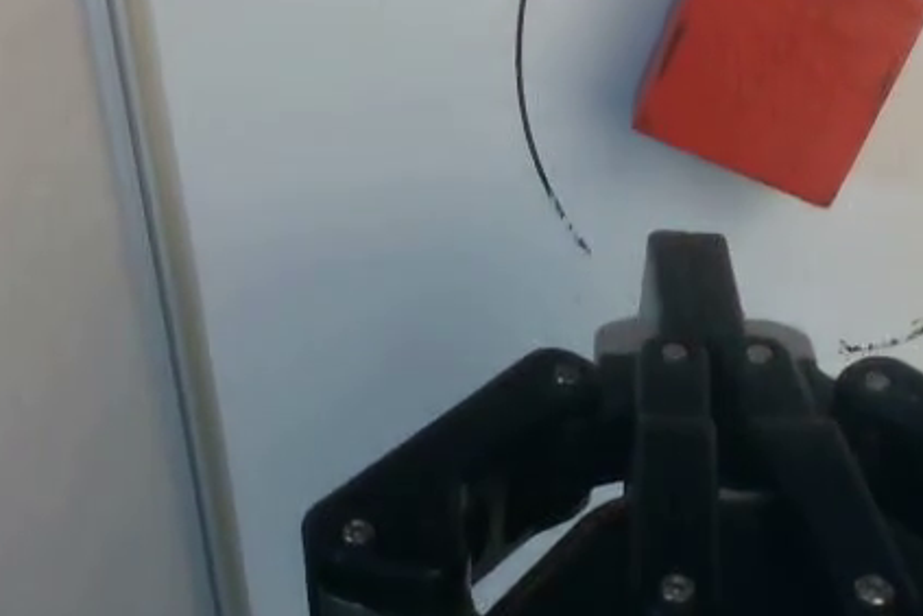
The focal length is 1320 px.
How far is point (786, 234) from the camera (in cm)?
36.2
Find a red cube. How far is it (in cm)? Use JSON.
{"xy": [788, 40], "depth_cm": 31.1}
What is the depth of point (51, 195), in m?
0.379
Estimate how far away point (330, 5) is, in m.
0.348
